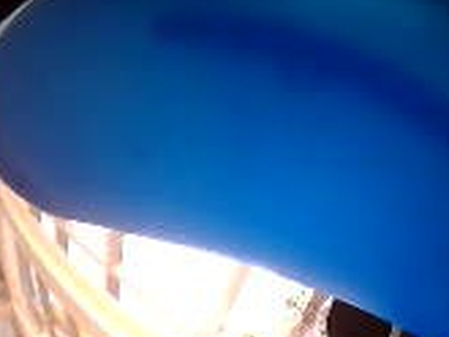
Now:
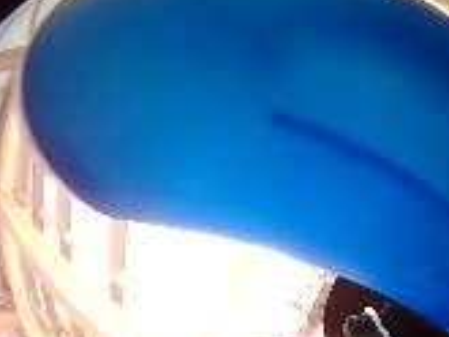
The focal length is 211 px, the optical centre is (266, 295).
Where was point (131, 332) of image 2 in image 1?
[127, 326]
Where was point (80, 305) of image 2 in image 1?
[75, 297]
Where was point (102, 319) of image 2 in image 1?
[97, 312]
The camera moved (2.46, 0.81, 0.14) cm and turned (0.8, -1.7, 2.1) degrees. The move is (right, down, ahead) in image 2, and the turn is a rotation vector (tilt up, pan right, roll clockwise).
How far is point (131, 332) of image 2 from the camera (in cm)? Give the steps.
Same point in image 1: (127, 326)
Lens distortion: too large to triangulate
Estimated depth ≈ 124.4 cm
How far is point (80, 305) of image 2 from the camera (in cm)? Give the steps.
Same point in image 1: (75, 297)
Lens distortion: too large to triangulate
Estimated depth ≈ 115.9 cm
